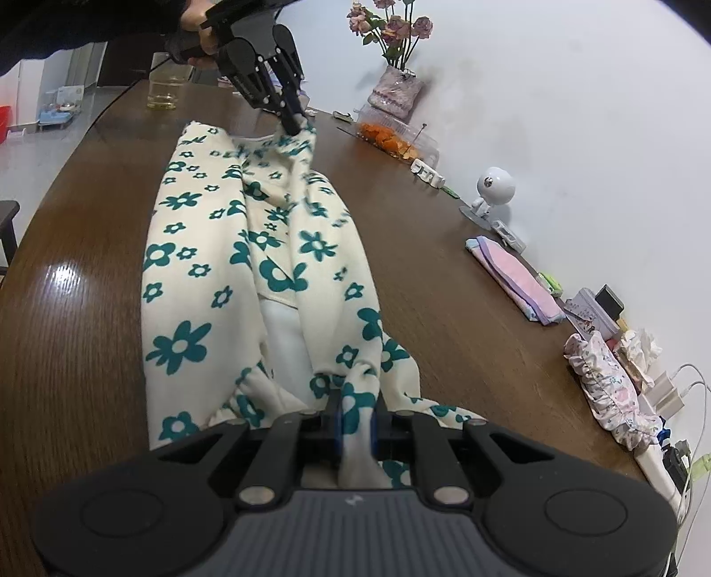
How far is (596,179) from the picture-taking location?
0.496 metres

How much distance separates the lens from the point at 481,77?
0.676 m

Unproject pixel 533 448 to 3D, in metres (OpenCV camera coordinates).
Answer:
(0.045, 0.031, 0.070)

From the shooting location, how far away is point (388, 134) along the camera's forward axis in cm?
78.4

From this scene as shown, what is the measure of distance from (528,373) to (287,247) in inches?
10.12

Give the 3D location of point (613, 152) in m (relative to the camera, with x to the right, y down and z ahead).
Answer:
(0.527, -0.345, 0.449)

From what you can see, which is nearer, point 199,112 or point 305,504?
point 305,504

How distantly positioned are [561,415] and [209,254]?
1.102 feet

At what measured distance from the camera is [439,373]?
0.775 ft

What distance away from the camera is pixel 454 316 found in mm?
307

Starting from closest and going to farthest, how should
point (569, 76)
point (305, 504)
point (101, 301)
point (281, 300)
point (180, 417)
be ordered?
point (305, 504)
point (180, 417)
point (101, 301)
point (281, 300)
point (569, 76)

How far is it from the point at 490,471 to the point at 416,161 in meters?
0.813

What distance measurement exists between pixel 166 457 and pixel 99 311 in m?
0.127

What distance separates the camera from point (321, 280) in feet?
0.683

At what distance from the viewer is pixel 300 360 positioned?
0.610 feet

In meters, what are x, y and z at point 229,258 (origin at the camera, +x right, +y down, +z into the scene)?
(-0.071, -0.037, 0.180)

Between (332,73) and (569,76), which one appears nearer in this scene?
(569,76)

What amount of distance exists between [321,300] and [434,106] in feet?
3.032

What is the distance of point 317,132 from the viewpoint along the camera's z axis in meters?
0.639

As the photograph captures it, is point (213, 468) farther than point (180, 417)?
No

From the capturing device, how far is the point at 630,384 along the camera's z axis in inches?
11.51

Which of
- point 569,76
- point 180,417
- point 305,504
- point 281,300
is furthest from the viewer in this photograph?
point 569,76
